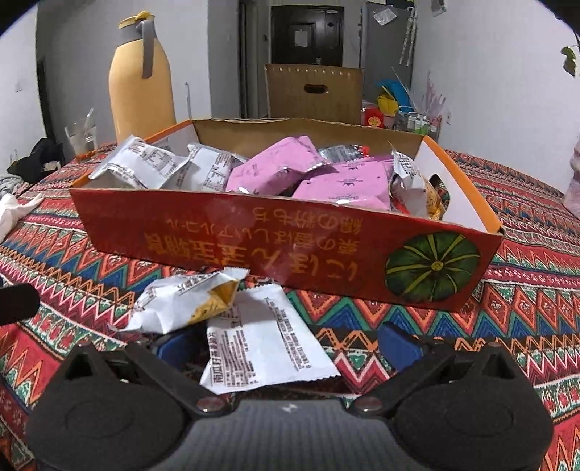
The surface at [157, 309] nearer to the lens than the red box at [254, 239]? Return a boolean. True
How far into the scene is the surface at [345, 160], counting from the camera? 22.5 centimeters
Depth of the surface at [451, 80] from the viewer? 122.6 centimeters
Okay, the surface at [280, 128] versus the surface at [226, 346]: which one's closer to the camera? The surface at [226, 346]
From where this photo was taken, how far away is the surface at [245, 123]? 32.4 centimeters
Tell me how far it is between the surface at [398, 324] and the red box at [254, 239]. 10.4 centimeters
